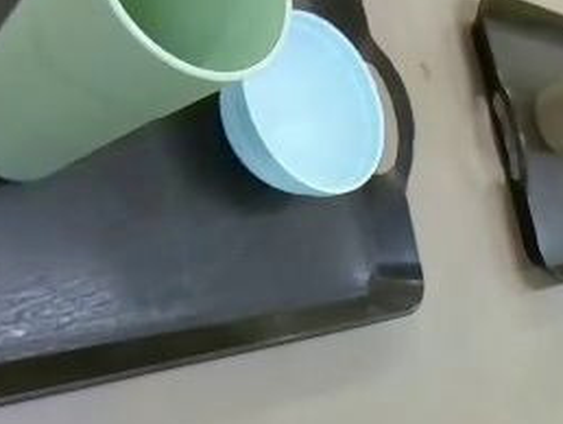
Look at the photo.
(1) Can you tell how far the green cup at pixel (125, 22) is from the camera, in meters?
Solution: Approximately 0.245 meters.
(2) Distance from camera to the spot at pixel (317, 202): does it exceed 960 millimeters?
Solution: No.
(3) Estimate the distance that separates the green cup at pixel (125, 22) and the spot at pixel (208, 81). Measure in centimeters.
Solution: Approximately 3.7 centimeters.
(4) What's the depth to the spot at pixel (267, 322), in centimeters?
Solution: Approximately 45.4 centimeters.
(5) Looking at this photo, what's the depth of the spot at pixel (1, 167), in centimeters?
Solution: Approximately 35.9 centimeters.
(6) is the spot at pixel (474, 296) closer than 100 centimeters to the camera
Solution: Yes.
